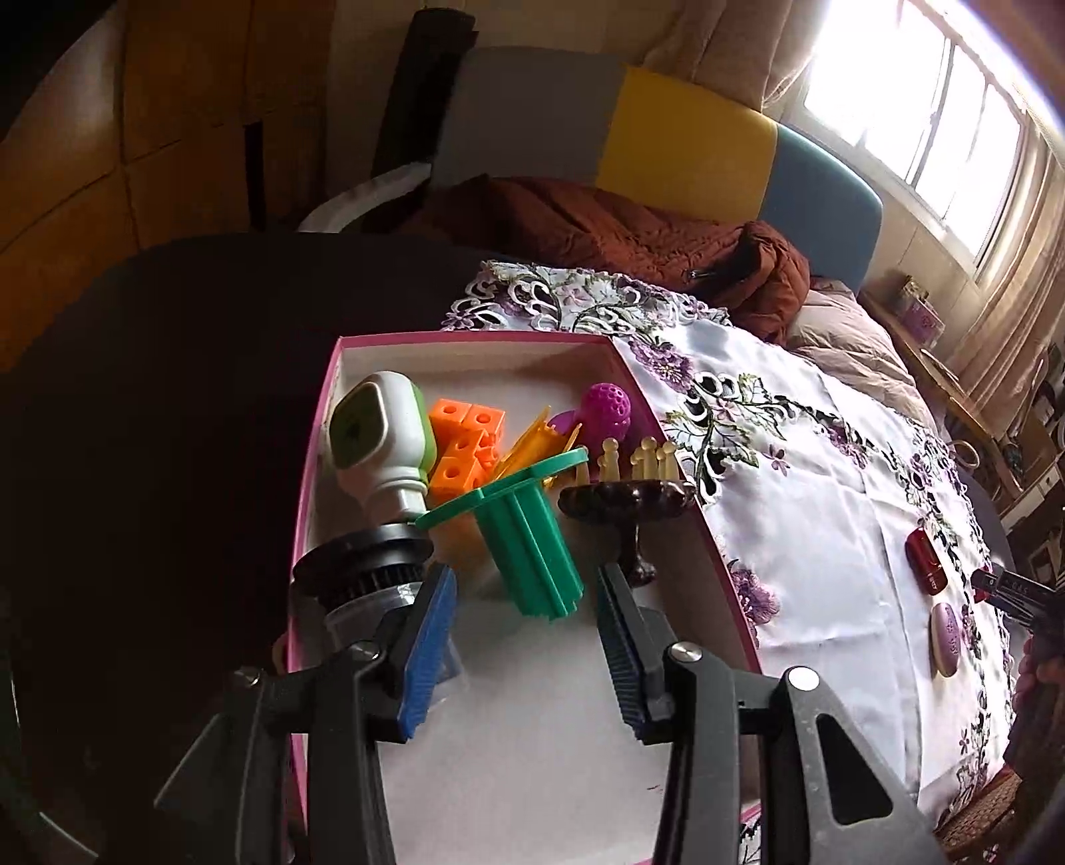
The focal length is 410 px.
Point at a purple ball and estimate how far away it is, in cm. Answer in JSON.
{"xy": [604, 410], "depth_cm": 21.1}
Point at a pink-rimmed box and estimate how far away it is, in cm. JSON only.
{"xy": [526, 767], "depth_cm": 13.4}
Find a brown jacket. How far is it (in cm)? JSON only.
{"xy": [745, 268], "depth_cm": 56.6}
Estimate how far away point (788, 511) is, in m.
0.25
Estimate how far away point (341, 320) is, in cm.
29.6
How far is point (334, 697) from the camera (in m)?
0.06
